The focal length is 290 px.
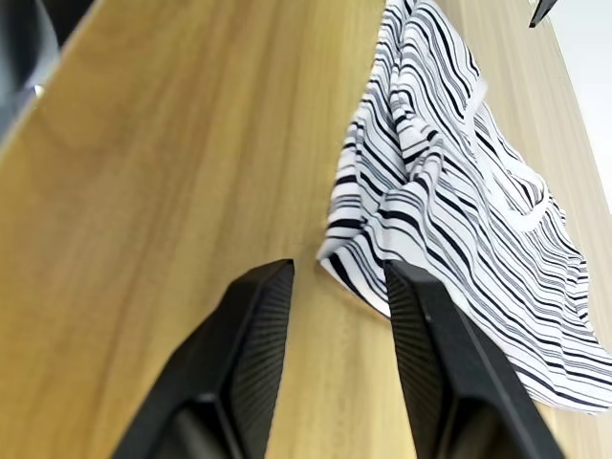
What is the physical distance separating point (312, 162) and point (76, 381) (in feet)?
0.454

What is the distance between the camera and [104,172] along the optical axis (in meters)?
0.109

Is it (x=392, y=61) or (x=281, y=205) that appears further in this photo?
(x=392, y=61)

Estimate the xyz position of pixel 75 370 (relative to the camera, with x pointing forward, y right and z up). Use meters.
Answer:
(0.091, -0.073, -0.039)

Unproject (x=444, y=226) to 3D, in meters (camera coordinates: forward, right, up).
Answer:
(0.198, 0.093, 0.013)

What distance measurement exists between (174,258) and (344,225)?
0.084 m

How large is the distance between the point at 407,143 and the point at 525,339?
0.588ft

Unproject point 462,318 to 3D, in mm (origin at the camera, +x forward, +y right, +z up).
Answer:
(65, 34, -16)

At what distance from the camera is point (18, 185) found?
9.4cm

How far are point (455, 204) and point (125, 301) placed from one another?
0.211 meters

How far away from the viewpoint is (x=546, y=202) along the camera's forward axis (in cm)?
33.3

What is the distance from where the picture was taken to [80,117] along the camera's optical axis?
0.357 ft

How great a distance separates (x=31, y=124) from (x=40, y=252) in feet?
0.151

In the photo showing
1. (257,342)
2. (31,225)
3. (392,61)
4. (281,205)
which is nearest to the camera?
(257,342)

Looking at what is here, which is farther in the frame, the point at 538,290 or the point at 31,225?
the point at 538,290

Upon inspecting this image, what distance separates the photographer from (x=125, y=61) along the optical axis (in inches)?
4.84

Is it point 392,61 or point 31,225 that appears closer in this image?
point 31,225

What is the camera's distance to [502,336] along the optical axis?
8.36 inches

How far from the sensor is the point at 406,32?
24.3 cm

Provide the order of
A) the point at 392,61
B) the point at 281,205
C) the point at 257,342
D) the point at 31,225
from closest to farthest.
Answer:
the point at 257,342, the point at 31,225, the point at 281,205, the point at 392,61

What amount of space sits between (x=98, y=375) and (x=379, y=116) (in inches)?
8.04

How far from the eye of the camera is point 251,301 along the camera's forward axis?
2.69 inches

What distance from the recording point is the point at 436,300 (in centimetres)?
6.9
